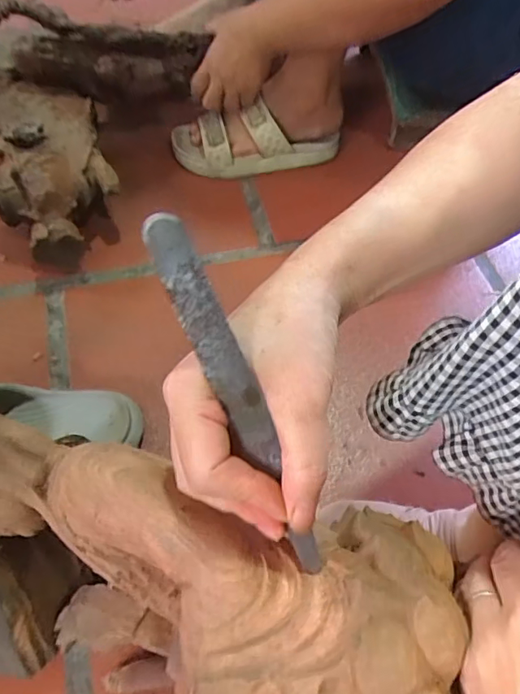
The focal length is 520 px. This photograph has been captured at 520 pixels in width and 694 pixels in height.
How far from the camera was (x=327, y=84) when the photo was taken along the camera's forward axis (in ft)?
2.145

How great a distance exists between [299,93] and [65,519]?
57.2cm

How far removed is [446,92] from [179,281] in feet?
2.152

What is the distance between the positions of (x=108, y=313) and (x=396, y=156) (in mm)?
496

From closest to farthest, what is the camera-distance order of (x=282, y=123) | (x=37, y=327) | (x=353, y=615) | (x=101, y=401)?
(x=353, y=615)
(x=101, y=401)
(x=37, y=327)
(x=282, y=123)

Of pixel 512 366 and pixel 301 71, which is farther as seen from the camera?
pixel 301 71

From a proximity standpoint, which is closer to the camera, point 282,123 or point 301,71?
point 301,71

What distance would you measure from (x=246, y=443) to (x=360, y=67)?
28.20 inches

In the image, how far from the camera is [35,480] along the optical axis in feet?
0.965

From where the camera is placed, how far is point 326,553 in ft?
0.847

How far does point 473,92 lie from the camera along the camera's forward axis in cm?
71.9

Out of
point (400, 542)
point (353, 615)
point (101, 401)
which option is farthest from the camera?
point (101, 401)

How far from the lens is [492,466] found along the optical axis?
0.929 feet

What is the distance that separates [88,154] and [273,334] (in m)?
0.484

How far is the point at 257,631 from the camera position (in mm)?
229

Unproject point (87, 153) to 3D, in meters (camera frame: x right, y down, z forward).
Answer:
(-0.192, -0.215, 0.603)

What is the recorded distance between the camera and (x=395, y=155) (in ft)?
2.601

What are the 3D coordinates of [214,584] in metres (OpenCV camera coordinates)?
(-0.021, 0.109, 0.237)

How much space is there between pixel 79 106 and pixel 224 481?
1.890 feet

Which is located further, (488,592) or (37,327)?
(37,327)

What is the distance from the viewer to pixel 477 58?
672 millimetres

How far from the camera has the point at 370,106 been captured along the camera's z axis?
84.5 cm

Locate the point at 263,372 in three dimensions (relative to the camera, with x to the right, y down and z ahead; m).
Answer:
(0.002, 0.011, 0.225)
